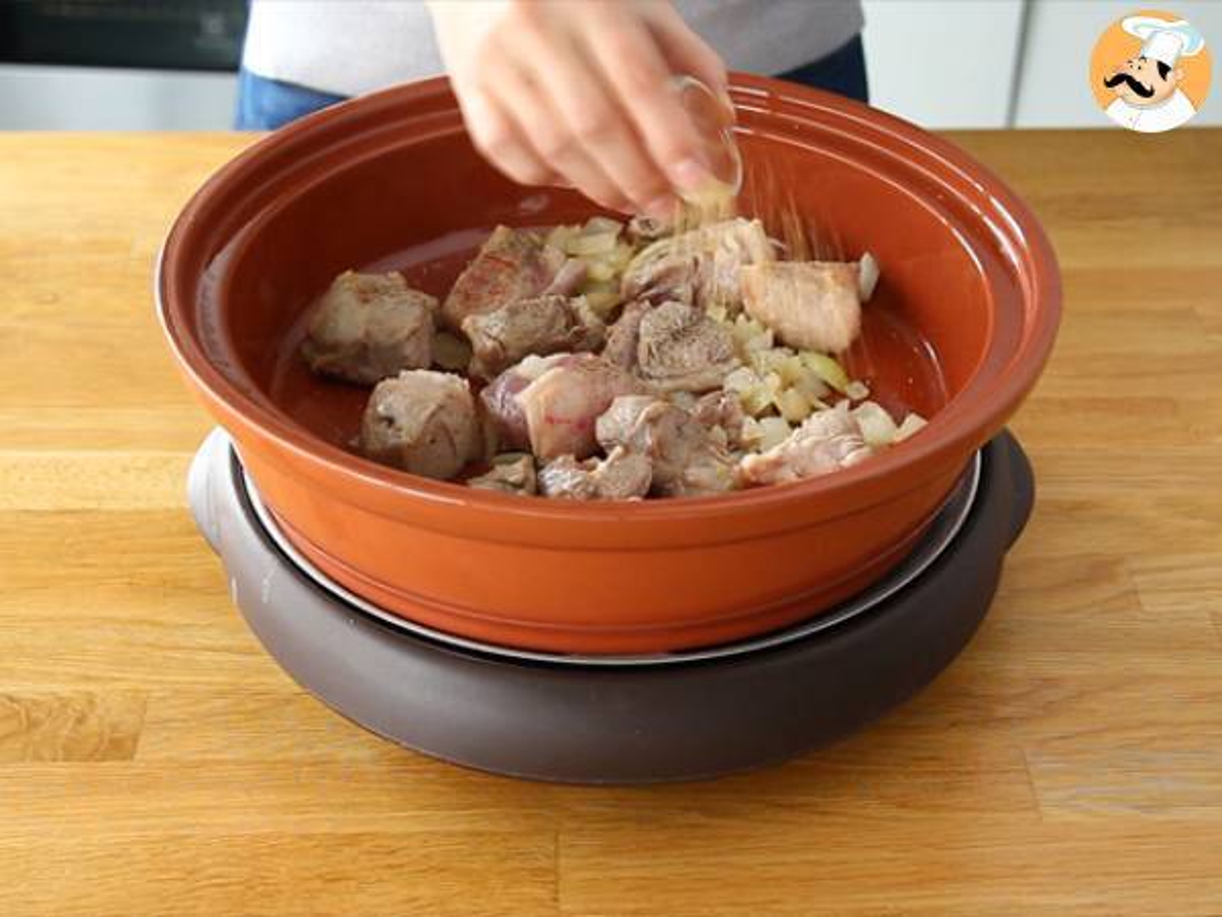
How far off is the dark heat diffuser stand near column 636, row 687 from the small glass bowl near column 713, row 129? 18.8 centimetres.
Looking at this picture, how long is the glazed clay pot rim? 30.4 centimetres.
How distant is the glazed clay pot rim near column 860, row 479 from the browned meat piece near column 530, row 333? 21.4 centimetres.
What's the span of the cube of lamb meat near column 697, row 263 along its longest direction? 6.3 centimetres.
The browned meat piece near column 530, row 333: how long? 5.0 centimetres.
